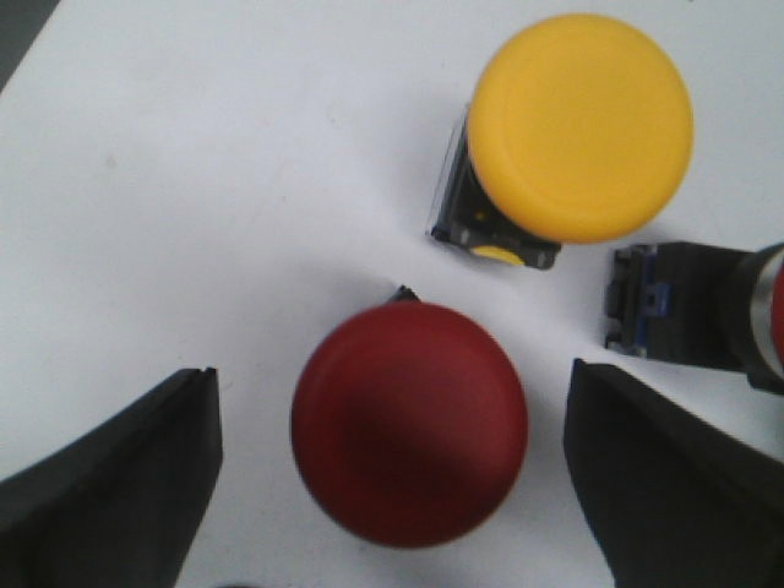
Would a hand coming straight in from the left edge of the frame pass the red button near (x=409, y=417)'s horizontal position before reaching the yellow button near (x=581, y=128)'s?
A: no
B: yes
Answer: B
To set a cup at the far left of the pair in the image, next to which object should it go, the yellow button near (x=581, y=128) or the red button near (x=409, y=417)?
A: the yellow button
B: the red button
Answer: B
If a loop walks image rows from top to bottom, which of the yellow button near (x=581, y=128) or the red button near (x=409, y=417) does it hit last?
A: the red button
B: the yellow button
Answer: A
